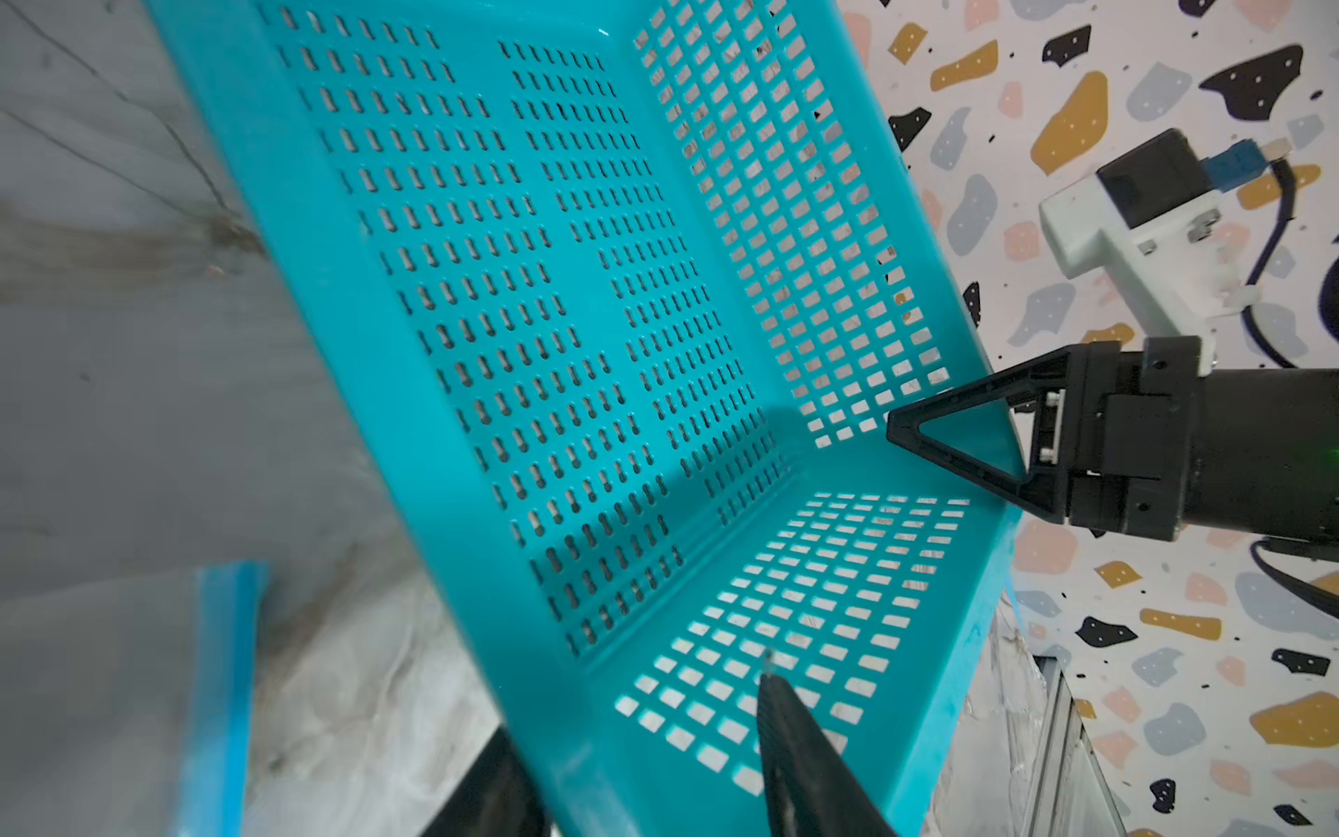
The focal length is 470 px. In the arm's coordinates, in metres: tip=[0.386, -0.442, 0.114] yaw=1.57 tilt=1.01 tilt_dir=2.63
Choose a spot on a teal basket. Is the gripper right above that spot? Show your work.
Teal basket: at (602, 239)
Where the gripper would land: (501, 671)
Offset right in the image ≈ 0.022 m
Offset up in the image ≈ 0.175 m
Image right, in the arm's axes = (cos(yaw), sin(yaw)) = (cos(1.57), sin(1.57)) = (0.001, 1.000)
Image up, in the arm's axes = (-sin(yaw), cos(yaw)) = (-1.000, 0.001)
Move = offset right × image right + offset up × image up = 0.022 × (0.001, 1.000) + 0.175 × (-1.000, 0.001) = (-0.175, 0.022) m
Goal = tip + move = (0.386, -0.442) + (-0.175, 0.022) = (0.211, -0.420) m
Length of the move = √((-0.175)² + 0.022²) = 0.176 m
Lined up (within 0.02 m)? 0.176 ≥ 0.02, so no
